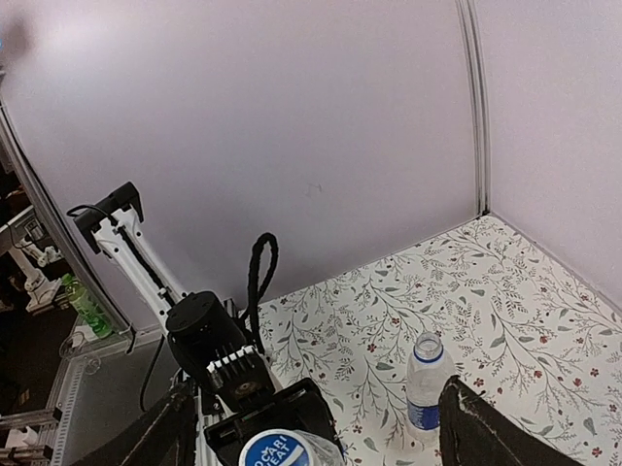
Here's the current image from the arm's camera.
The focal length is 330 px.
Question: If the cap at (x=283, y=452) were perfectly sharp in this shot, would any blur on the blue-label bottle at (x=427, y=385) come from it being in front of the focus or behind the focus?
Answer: behind the focus

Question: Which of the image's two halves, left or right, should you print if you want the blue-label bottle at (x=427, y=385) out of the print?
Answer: left

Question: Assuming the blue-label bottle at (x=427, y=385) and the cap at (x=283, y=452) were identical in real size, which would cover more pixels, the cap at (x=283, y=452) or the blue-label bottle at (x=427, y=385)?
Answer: the cap

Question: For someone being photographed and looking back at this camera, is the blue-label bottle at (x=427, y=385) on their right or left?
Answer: left

